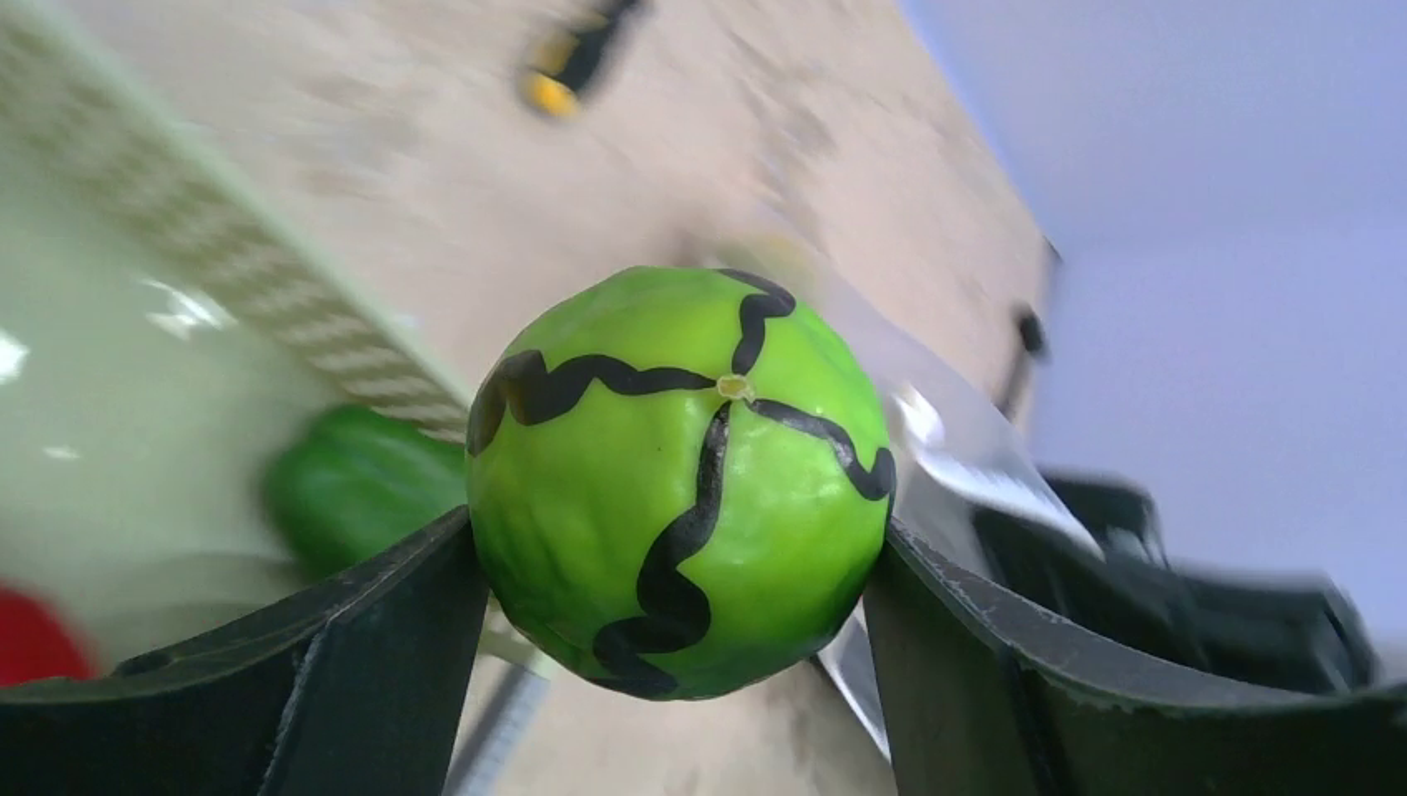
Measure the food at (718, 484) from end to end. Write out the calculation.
True size ≈ 6.7 cm
Edge pixels: (468, 484), (895, 484)
Size in pixels = 895 − 468 = 427 px
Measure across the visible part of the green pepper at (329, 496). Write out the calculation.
True size ≈ 5.9 cm
Edge pixels: (277, 528), (426, 438)
Size in pixels = √((426 − 277)² + (528 − 438)²) = 174 px
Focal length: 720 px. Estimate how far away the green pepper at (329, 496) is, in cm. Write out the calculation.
Depth = focal length × true size ÷ size in pixels = 720 × 5.9 ÷ 174 = 24.4 cm
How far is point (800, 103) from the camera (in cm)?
53.0
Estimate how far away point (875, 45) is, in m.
0.612
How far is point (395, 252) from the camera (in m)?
0.306
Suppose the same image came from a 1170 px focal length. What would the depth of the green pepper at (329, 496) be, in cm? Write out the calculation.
Depth = focal length × true size ÷ size in pixels = 1170 × 5.9 ÷ 174 = 39.7 cm
